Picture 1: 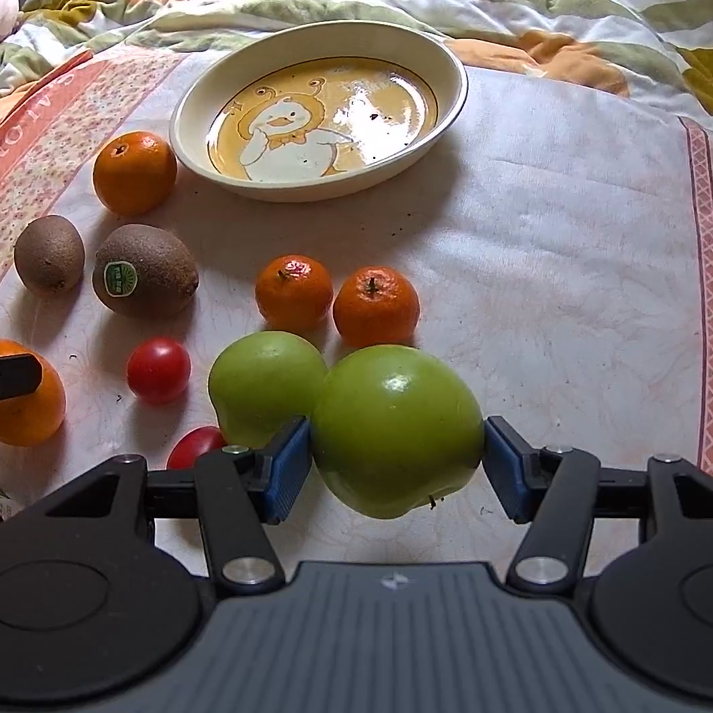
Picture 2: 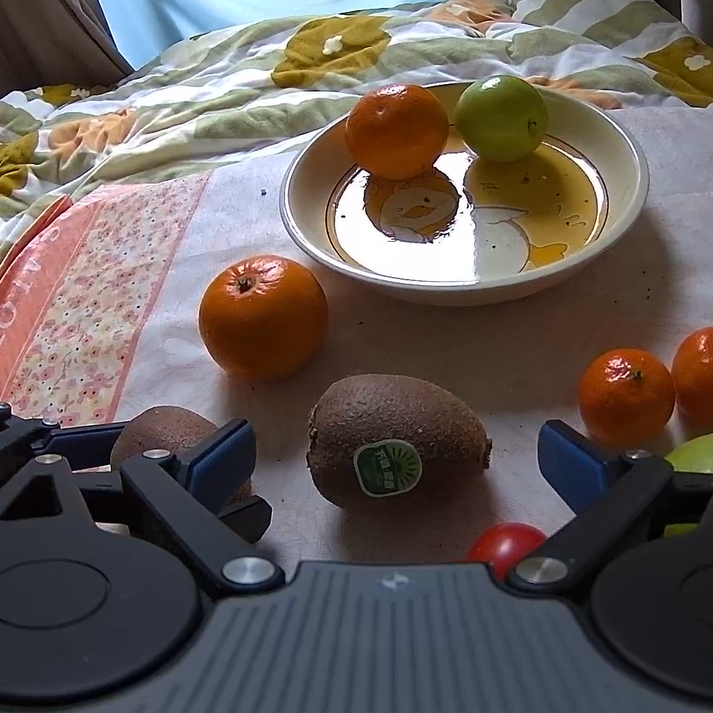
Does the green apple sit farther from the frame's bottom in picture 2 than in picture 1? yes
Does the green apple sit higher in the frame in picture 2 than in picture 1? yes
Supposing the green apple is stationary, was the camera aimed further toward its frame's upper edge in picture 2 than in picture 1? no
